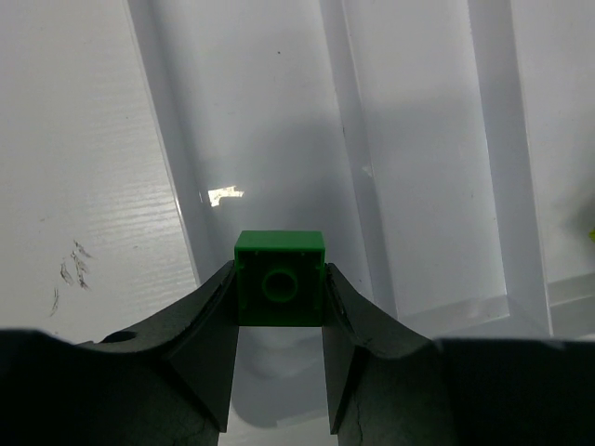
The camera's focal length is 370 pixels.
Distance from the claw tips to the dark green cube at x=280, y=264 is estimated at 21 mm.
